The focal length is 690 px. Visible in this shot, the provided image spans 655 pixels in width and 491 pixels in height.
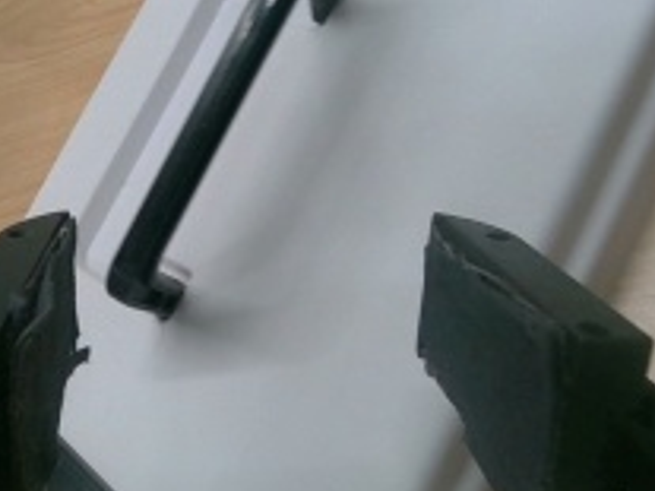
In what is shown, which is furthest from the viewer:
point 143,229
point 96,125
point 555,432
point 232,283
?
point 96,125

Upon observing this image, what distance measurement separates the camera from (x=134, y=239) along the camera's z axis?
5.83 inches

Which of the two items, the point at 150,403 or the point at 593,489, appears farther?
the point at 150,403

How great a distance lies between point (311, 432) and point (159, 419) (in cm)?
4.4

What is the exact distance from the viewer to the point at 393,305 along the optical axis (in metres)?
0.158

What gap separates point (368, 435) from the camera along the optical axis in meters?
0.150

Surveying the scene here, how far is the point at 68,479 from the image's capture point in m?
0.180

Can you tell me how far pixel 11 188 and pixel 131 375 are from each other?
0.162m

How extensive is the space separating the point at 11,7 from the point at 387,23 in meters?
0.281

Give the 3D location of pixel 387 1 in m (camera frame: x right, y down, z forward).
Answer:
(0.016, -0.066, 0.191)

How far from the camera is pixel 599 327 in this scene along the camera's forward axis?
0.076 metres

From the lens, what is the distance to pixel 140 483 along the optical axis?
0.171 metres

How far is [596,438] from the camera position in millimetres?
77

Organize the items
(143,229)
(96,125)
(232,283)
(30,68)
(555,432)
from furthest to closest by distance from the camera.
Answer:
(30,68) → (96,125) → (232,283) → (143,229) → (555,432)

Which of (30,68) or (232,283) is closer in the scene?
(232,283)

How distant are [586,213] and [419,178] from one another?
1.38 inches

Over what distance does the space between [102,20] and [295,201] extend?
0.630ft

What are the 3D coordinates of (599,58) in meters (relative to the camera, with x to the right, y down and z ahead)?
(0.056, -0.040, 0.158)

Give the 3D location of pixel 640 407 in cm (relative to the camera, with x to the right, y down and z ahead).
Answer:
(3.1, 1.6, 7.7)

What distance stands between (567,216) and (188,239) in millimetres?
98

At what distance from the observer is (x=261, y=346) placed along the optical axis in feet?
0.555

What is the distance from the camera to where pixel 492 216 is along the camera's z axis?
155 mm

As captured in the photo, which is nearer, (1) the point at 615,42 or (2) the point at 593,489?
(2) the point at 593,489
